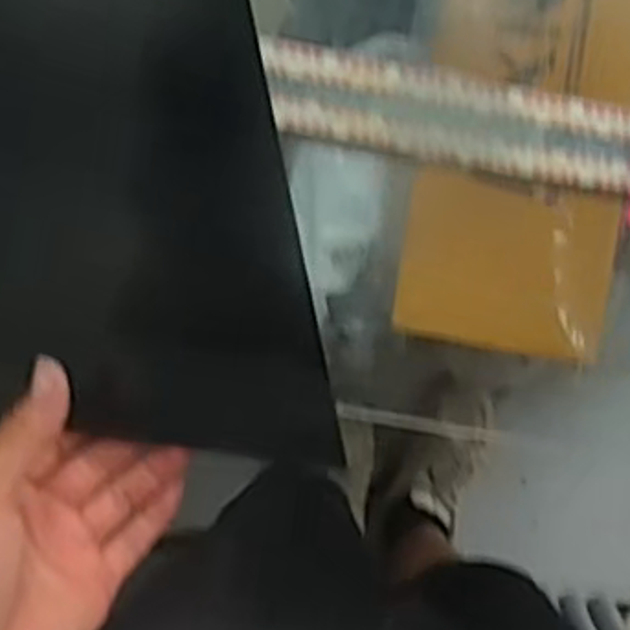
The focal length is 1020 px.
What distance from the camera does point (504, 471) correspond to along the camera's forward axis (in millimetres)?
1324

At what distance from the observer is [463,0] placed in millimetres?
848

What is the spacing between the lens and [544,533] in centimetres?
135.5

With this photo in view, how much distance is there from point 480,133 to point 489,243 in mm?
373

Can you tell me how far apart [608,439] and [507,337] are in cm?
53.5

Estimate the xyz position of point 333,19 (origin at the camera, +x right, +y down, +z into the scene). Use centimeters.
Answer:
(1.9, -25.0, 89.4)

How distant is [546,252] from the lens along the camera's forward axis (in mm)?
831

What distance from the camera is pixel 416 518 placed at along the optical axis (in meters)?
1.278

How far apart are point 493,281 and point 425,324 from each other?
73 mm

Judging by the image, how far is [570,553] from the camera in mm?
1355

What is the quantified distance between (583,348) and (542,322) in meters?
0.043

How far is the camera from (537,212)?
0.835m

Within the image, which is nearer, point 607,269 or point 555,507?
point 607,269

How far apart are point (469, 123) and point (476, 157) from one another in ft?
0.053

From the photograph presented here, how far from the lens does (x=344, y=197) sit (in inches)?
35.23

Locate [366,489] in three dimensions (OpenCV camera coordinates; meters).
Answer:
(0.069, 0.229, 1.333)

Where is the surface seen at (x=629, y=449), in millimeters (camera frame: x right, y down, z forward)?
(421, 180, 1318)

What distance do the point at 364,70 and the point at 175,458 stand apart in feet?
0.686

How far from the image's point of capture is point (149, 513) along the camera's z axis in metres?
0.521
